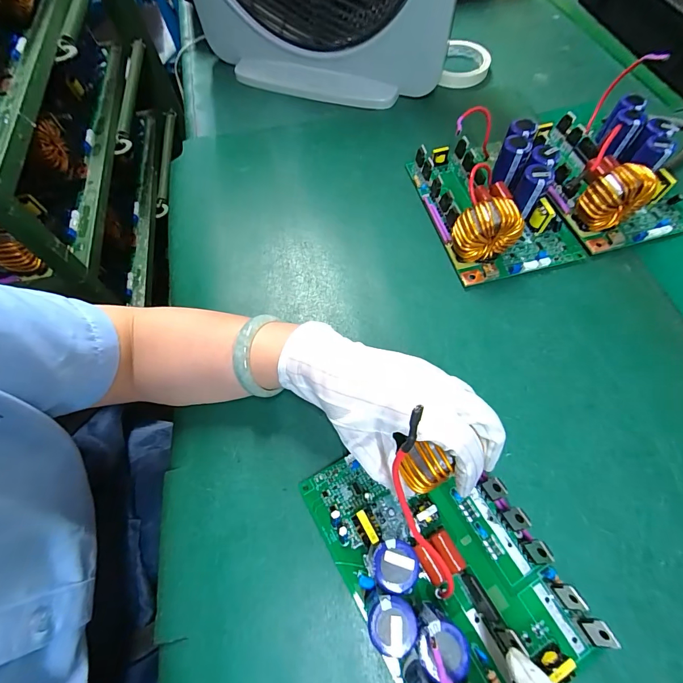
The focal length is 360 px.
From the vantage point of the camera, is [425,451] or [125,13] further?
[125,13]

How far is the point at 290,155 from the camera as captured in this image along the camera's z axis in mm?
486

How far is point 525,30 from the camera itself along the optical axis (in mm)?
591

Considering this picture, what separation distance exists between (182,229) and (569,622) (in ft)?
1.704

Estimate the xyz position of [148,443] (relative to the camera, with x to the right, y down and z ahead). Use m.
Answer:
(-0.248, 0.132, 0.463)

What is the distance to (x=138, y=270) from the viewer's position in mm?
563

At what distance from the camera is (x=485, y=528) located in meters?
0.281

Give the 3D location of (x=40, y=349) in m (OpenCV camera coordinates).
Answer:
(-0.205, 0.005, 0.245)

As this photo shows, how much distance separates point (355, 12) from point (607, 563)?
2.101ft

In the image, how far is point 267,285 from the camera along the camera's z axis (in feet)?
1.291

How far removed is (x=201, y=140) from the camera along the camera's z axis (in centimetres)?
49.5

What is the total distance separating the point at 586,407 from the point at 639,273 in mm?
177

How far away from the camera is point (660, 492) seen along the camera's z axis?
28.9cm

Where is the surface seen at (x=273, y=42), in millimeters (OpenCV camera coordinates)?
(-98, -431, 519)

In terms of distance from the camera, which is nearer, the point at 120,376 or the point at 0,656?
the point at 0,656

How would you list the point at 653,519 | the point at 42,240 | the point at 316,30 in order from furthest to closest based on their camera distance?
the point at 316,30 → the point at 42,240 → the point at 653,519

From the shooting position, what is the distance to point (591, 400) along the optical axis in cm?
32.4

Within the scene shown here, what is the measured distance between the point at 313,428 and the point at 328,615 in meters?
0.138

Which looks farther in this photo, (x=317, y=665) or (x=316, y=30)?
(x=316, y=30)

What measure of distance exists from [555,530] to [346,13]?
0.618m

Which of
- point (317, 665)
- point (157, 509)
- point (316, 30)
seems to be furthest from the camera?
point (316, 30)

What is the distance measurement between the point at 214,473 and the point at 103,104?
600 millimetres

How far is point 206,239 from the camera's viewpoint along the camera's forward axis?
428 millimetres
